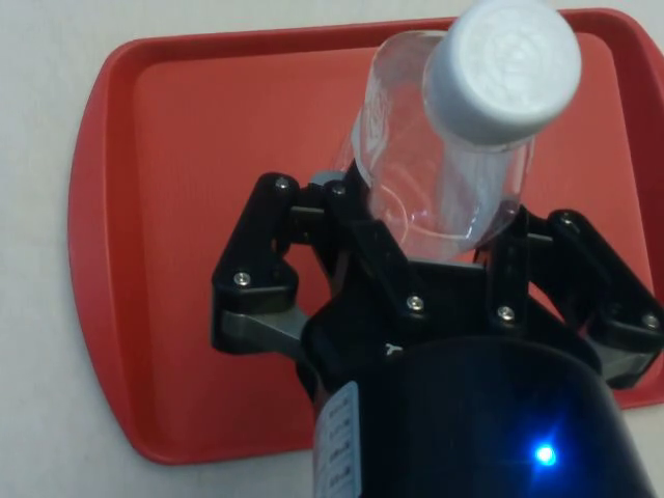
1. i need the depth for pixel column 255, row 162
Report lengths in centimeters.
40.6 cm
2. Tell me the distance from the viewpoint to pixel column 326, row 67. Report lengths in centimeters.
41.8 cm
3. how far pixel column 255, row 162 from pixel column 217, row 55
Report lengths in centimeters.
7.5 cm
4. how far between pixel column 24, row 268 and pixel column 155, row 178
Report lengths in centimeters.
9.6 cm
